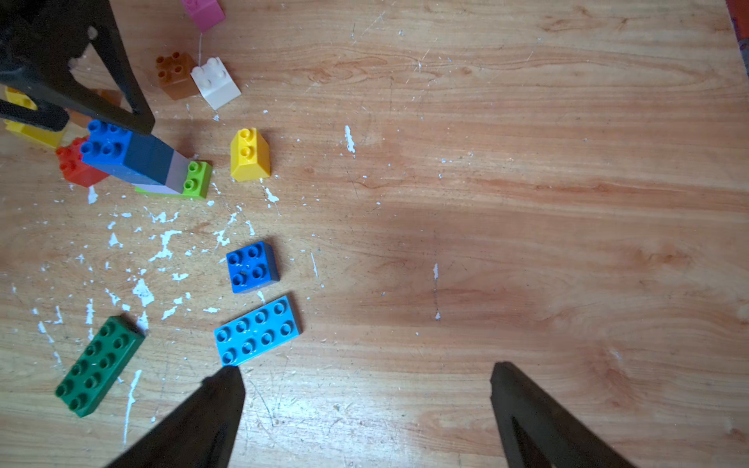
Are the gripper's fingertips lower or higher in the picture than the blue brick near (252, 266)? lower
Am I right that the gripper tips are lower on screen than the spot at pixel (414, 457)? no
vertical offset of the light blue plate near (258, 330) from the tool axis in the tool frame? down 7.5 cm
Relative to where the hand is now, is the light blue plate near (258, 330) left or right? left
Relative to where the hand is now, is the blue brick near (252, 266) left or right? left
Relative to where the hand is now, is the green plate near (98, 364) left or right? left
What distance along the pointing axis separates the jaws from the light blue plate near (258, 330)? about 9.1 cm
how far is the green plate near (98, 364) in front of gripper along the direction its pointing about 7.6 cm
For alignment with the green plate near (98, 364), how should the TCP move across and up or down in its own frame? left 21.2 cm, then down 9.5 cm
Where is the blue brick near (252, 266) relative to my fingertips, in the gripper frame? left 9.3 cm, then down 3.3 cm, then forward 11.4 cm
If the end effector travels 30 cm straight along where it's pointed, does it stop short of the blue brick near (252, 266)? no
